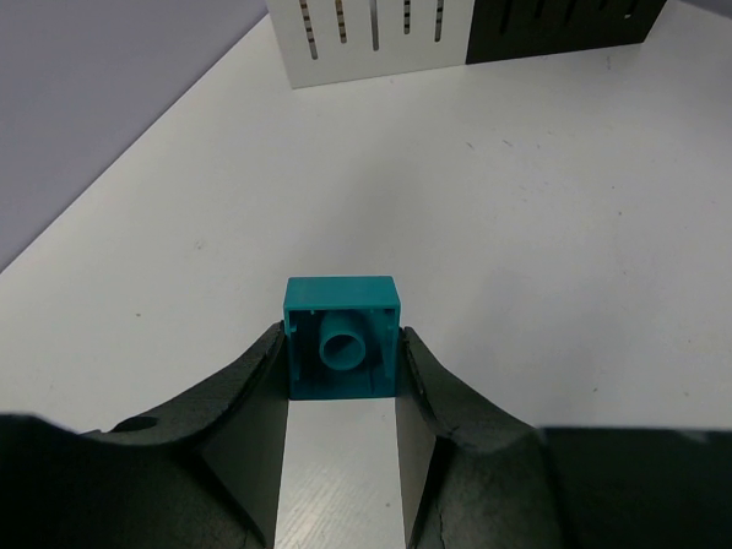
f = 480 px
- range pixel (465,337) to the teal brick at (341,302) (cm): 28.7
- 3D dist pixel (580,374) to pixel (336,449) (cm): 20.2
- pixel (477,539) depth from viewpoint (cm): 5.7
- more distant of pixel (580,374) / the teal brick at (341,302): pixel (580,374)
